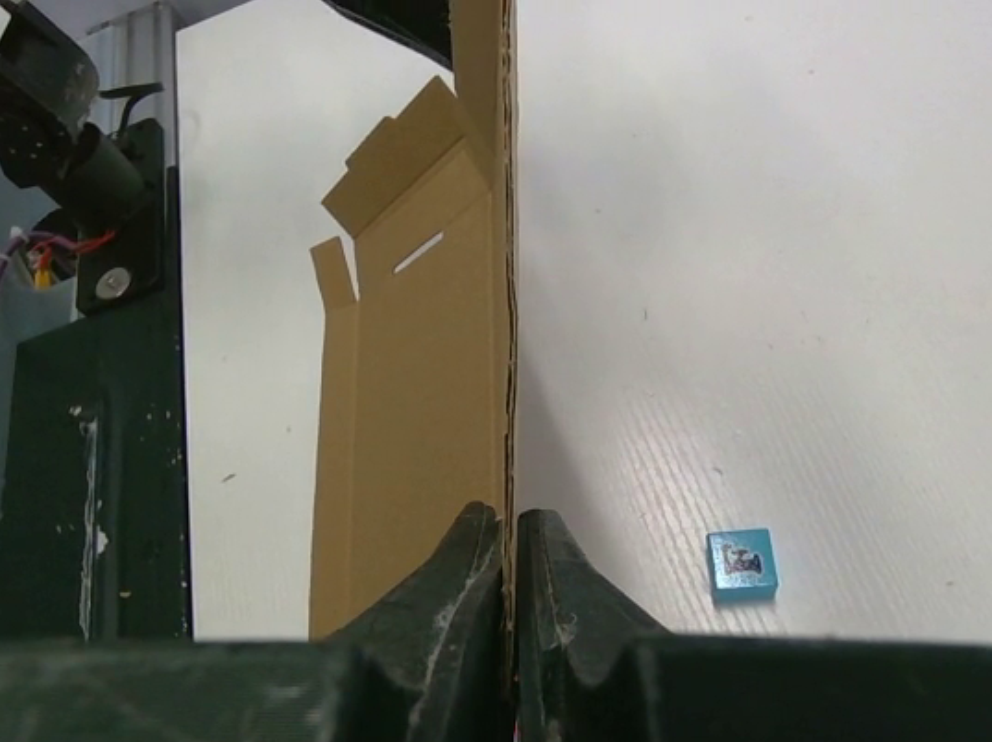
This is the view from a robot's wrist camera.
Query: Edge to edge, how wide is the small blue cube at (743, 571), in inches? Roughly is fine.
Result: 1 in
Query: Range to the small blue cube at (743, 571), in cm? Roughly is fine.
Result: 33 cm
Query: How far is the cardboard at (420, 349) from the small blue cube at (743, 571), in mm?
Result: 186 mm
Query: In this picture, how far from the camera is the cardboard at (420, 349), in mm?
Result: 355 mm
